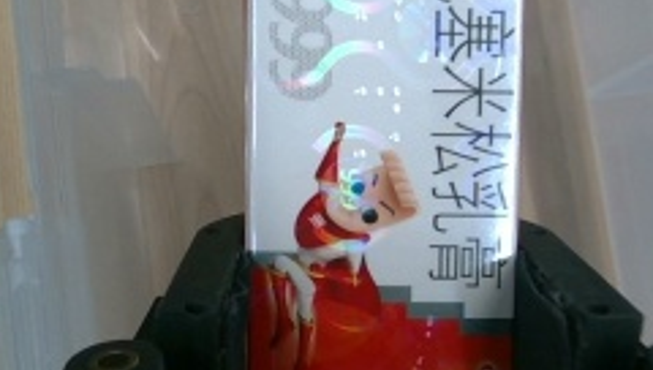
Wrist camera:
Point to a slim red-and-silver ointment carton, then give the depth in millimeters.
(382,170), 90 millimeters
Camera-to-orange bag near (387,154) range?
I can't see the orange bag here.
